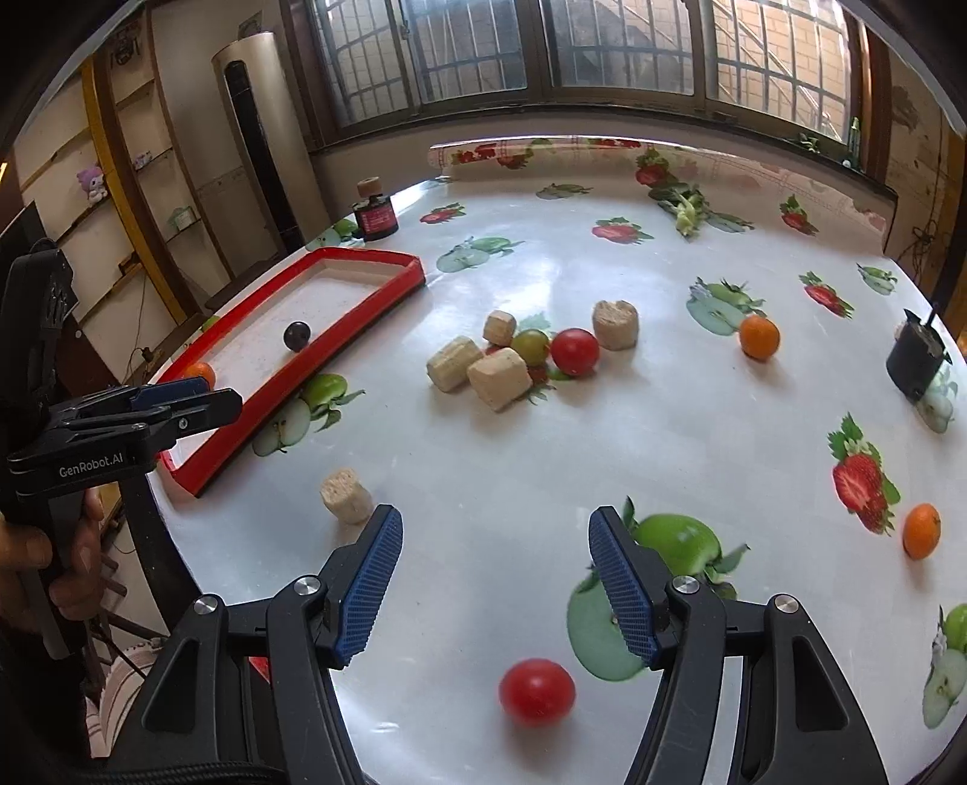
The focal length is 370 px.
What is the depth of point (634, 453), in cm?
20.0
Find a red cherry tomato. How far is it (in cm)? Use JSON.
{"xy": [535, 688], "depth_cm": 10.9}
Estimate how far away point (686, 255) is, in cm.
34.0
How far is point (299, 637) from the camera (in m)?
0.057
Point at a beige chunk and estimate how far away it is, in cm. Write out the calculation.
Location: (498, 377)
Edge pixels: (477, 393), (524, 361)
Size in the image = √((524 - 477)² + (393 - 361)²) = 57 px
Physical size ≈ 3.5 cm
Distance = focal length · physical size / size in the image = 370 · 3.5 / 57 = 22.7 cm
